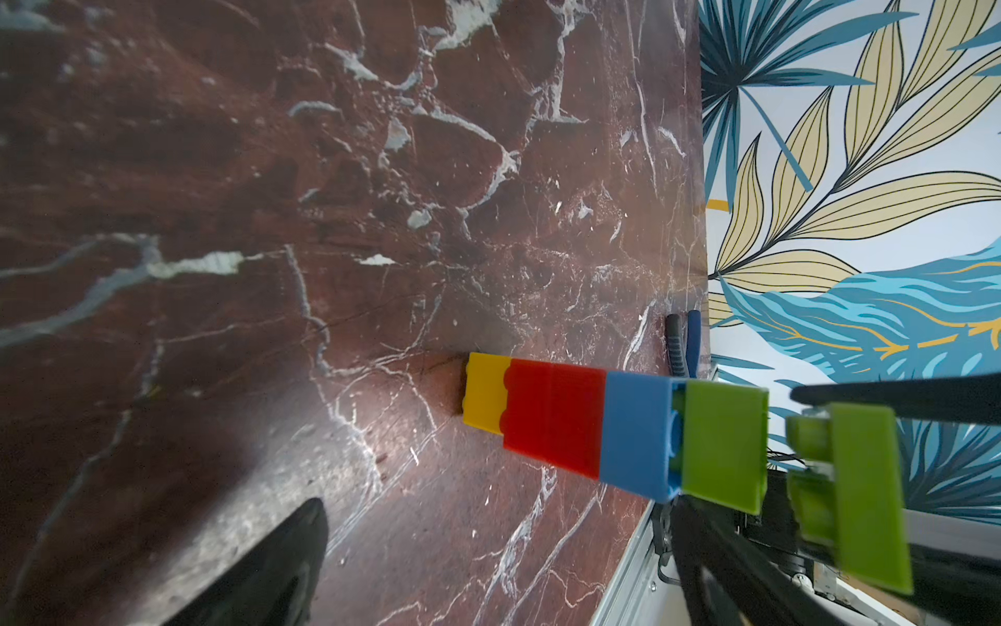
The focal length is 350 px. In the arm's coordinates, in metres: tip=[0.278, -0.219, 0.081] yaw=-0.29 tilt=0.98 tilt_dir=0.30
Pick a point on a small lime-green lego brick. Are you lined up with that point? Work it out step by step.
Small lime-green lego brick: at (724, 440)
Where the gripper would land if lowered vertically: (369, 452)
Offset right in the image ≈ 0.042 m
Offset up in the image ≈ 0.017 m
Image right, in the arm's axes = (cos(yaw), sin(yaw)) = (cos(-0.29), sin(-0.29)) = (0.958, -0.286)
Image up, in the arm's axes = (-sin(yaw), cos(yaw)) = (0.286, 0.958)
Move = offset right × image right + offset up × image up = 0.042 × (0.958, -0.286) + 0.017 × (0.286, 0.958) = (0.045, 0.004) m
Goal = tip + move = (0.278, -0.219) + (0.045, 0.004) = (0.323, -0.215) m
Length of the move = √(0.045² + 0.004²) = 0.045 m
Lined up (within 0.02 m)? 0.045 ≥ 0.02, so no
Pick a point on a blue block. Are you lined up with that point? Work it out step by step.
Blue block: at (641, 429)
Where the gripper would land if lowered vertically: (369, 452)
Offset right in the image ≈ 0.029 m
Offset up in the image ≈ 0.019 m
Image right, in the arm's axes = (cos(yaw), sin(yaw)) = (cos(-0.29), sin(-0.29)) = (0.958, -0.286)
Image up, in the arm's axes = (-sin(yaw), cos(yaw)) = (0.286, 0.958)
Move = offset right × image right + offset up × image up = 0.029 × (0.958, -0.286) + 0.019 × (0.286, 0.958) = (0.033, 0.010) m
Goal = tip + move = (0.278, -0.219) + (0.033, 0.010) = (0.311, -0.209) m
Length of the move = √(0.033² + 0.010²) = 0.034 m
Lined up (within 0.02 m)? 0.034 ≥ 0.02, so no
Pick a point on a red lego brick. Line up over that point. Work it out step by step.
Red lego brick: at (554, 413)
Where the gripper would land if lowered vertically: (369, 452)
Offset right in the image ≈ 0.030 m
Offset up in the image ≈ 0.018 m
Image right, in the arm's axes = (cos(yaw), sin(yaw)) = (cos(-0.29), sin(-0.29)) = (0.958, -0.286)
Image up, in the arm's axes = (-sin(yaw), cos(yaw)) = (0.286, 0.958)
Move = offset right × image right + offset up × image up = 0.030 × (0.958, -0.286) + 0.018 × (0.286, 0.958) = (0.034, 0.009) m
Goal = tip + move = (0.278, -0.219) + (0.034, 0.009) = (0.312, -0.210) m
Length of the move = √(0.034² + 0.009²) = 0.035 m
Lined up to begin with (within 0.02 m)? 0.035 ≥ 0.02, so no
